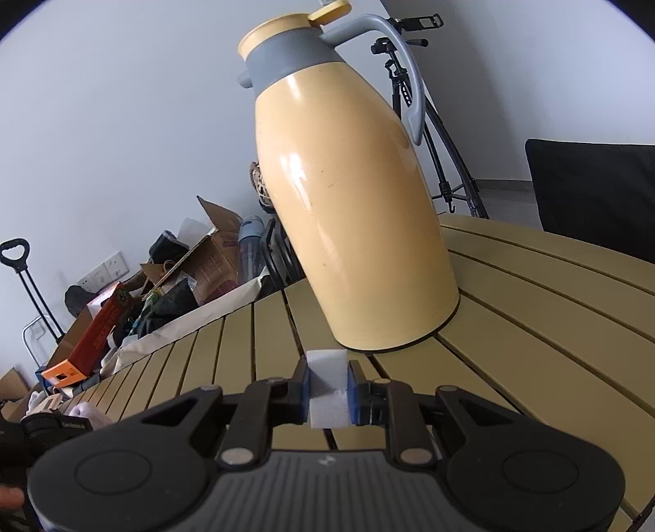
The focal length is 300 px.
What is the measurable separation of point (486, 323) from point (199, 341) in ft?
1.439

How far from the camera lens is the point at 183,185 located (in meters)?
0.949

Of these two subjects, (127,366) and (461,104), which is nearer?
(127,366)

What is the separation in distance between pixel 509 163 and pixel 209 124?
1.843m

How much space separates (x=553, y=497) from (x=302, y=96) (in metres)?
0.255

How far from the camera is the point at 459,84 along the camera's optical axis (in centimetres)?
150.8

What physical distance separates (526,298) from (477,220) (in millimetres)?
258

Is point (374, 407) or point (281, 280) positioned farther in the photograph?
point (281, 280)

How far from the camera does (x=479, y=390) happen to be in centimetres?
18.4

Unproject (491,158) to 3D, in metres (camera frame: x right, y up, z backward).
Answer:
(1.108, 0.935, -1.717)

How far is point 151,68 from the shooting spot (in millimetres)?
756

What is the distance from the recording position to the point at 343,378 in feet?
0.417

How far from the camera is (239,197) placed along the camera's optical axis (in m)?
1.009

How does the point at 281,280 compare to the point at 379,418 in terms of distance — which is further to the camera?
the point at 281,280

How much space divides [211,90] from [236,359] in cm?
100.4

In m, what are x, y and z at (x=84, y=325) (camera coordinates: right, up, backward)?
(-0.835, -0.105, -0.789)

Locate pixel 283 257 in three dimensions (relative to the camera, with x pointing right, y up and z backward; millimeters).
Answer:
(-81, 68, -538)

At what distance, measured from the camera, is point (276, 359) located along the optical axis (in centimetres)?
33.5

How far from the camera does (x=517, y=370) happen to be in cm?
18.1

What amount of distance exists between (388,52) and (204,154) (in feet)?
2.339

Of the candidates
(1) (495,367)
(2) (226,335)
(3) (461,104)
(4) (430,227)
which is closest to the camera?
(1) (495,367)

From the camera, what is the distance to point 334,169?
8.18 inches

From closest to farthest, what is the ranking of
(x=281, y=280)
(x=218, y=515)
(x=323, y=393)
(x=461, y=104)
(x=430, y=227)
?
1. (x=218, y=515)
2. (x=323, y=393)
3. (x=430, y=227)
4. (x=281, y=280)
5. (x=461, y=104)
